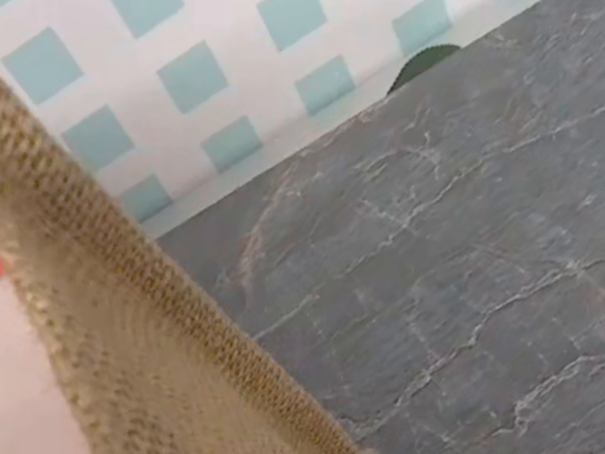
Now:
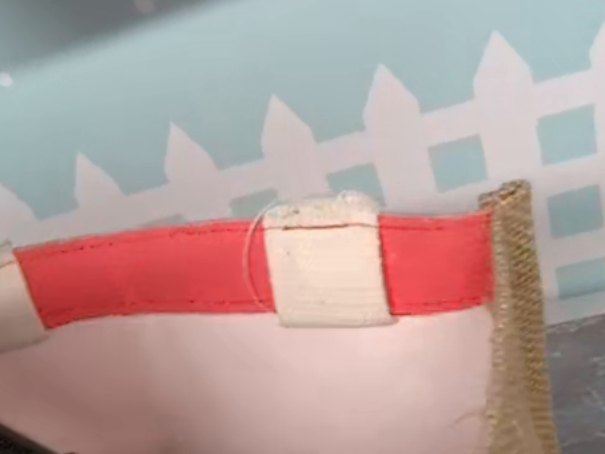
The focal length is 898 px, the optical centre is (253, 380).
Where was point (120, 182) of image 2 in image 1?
out of view
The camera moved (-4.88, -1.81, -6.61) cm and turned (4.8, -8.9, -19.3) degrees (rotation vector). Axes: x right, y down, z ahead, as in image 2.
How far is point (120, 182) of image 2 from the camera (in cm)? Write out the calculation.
Match in image 1: out of view, so can't triangulate
Depth ≈ 54.1 cm
